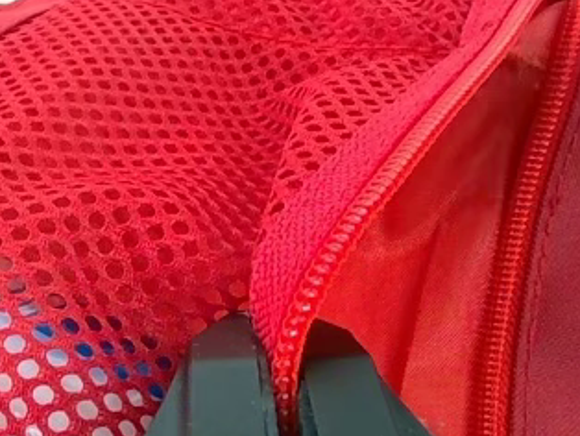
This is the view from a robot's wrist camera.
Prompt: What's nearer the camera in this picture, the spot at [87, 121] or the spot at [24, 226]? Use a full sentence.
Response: Comparing how far the spot at [87, 121] and the spot at [24, 226] are from the camera, the nearer is the spot at [24, 226].

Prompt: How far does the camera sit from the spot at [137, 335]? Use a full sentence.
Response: In this image, the depth of the spot at [137, 335] is roughly 9.9cm.

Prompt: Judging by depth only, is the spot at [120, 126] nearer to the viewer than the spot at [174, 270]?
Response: No

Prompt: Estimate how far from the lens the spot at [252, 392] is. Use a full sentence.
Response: Relative to the camera, the spot at [252, 392] sits at a depth of 7.0cm.

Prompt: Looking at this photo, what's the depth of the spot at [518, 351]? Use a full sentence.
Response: The spot at [518, 351] appears at a camera distance of 11.4cm.

